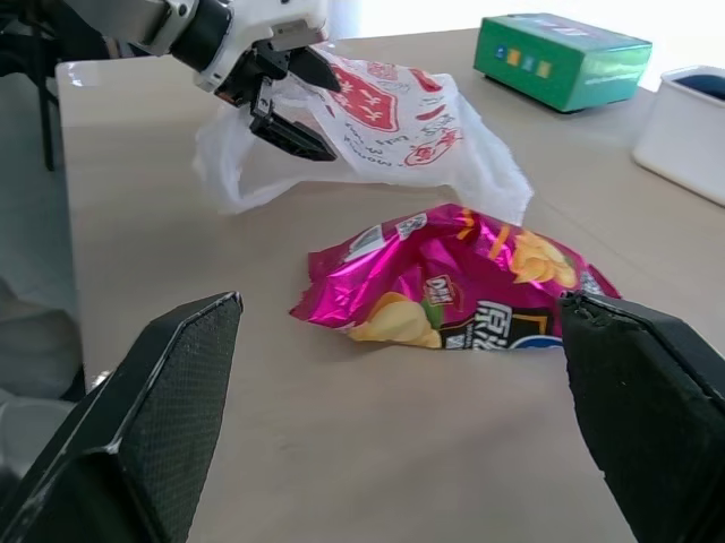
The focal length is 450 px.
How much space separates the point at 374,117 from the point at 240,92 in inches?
5.09

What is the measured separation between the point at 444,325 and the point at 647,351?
18.4 centimetres

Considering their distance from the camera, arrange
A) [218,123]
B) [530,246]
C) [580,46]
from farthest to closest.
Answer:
[580,46], [218,123], [530,246]

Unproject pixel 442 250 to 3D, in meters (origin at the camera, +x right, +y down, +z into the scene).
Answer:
(0.045, -0.010, 0.231)

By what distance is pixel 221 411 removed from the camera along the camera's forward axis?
0.089 meters

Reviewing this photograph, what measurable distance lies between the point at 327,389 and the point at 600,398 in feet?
0.573

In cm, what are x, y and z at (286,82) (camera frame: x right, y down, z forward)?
(-5.6, -15.4, 36.2)

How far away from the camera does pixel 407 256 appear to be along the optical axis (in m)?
0.228

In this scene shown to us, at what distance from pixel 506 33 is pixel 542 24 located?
46 millimetres

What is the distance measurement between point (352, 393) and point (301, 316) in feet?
0.183

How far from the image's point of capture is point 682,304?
0.996 feet

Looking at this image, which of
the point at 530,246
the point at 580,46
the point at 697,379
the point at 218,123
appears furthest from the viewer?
the point at 580,46

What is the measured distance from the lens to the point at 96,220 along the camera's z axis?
1.124 ft

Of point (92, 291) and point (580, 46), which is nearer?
point (92, 291)

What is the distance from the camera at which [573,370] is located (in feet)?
0.303

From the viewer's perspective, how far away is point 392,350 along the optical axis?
26.3cm

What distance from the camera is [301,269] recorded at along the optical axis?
305 millimetres

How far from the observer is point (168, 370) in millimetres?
66

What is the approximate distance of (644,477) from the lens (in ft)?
0.225

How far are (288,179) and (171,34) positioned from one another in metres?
0.137

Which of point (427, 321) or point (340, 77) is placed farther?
point (340, 77)

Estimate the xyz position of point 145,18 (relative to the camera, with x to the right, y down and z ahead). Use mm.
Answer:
(-128, -154, 269)

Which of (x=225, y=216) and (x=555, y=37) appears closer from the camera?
(x=225, y=216)
